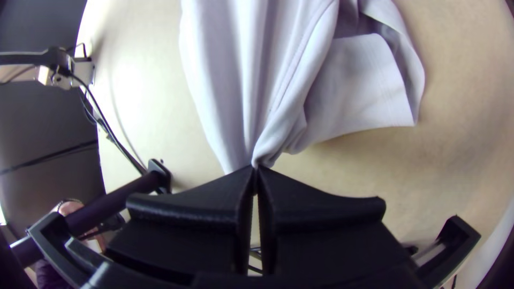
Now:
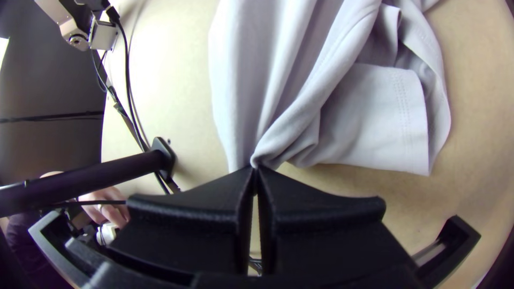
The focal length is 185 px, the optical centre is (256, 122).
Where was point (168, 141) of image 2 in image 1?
[161, 160]
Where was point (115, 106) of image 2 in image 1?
[107, 137]
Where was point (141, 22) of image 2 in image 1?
[115, 53]
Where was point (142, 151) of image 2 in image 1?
[140, 174]
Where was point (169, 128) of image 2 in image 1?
[159, 149]
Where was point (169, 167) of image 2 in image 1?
[167, 184]
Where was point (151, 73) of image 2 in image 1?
[133, 102]
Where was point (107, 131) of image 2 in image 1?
[105, 160]
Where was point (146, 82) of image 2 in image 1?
[131, 111]
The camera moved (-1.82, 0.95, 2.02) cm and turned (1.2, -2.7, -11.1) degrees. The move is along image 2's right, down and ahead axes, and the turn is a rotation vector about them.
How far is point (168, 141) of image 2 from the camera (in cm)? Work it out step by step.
In image 1: (161, 160)
Lens distortion: too large to triangulate
Estimated depth ~ 21.3 cm
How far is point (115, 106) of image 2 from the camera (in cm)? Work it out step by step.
In image 1: (107, 137)
Lens distortion: too large to triangulate
Estimated depth ~ 27.3 cm
